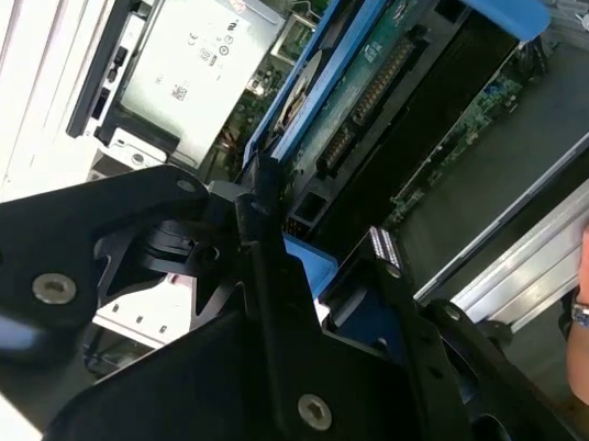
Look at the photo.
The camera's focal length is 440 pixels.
- Is it the spot at pixel <480, 4> or the spot at pixel <344, 293> that's closer to the camera?
A: the spot at pixel <480, 4>
B: the spot at pixel <344, 293>
- A
- Please identify which of the spot at pixel <171, 13> and the spot at pixel <236, 352> is nearest the camera.
A: the spot at pixel <236, 352>
B: the spot at pixel <171, 13>
- A
- Give the depth of the spot at pixel <295, 198> relative to the camera.
A: 20.0 cm
B: 13.3 cm
C: 8.9 cm
D: 5.9 cm
- B
- If I drew a straight line from the spot at pixel <519, 156> to the spot at pixel <295, 198>, how long would it be?
A: 21.2 cm
B: 33.7 cm
C: 53.5 cm
D: 85.1 cm
- B
- From the viewpoint of this shot, is the spot at pixel <519, 156> under 18 cm away?
A: Yes
B: No
- B
- Camera distance of the spot at pixel <22, 418>?
A: 11.5 cm
B: 5.9 cm
- B
- How far would I have to move to get from the spot at pixel <171, 13> to the spot at pixel <480, 4> in a straight line?
A: 24.9 cm
B: 17.5 cm
- A
